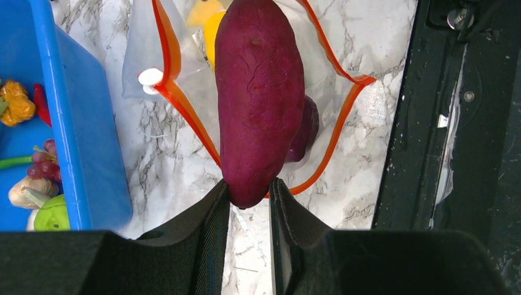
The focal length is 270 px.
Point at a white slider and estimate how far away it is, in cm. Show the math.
Position in the image: (150, 76)
Endpoints: (145, 93), (152, 67)
Apparent size = sqrt((152 - 145)**2 + (93 - 67)**2) = 27 px
Real size ~ 1.6 cm
Depth = focal length * real size / apparent size = 270 * 1.6 / 27 = 16.0 cm
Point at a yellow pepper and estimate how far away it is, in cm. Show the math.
Position in the image: (20, 110)
Endpoints: (18, 82), (18, 123)
Apparent size = 123 - 82 = 41 px
Real size ~ 5.8 cm
Depth = focal length * real size / apparent size = 270 * 5.8 / 41 = 38.2 cm
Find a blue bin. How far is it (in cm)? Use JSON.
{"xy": [44, 58], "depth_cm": 25.7}
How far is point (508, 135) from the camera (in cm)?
31.2
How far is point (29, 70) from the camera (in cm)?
37.7
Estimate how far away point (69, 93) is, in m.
0.28
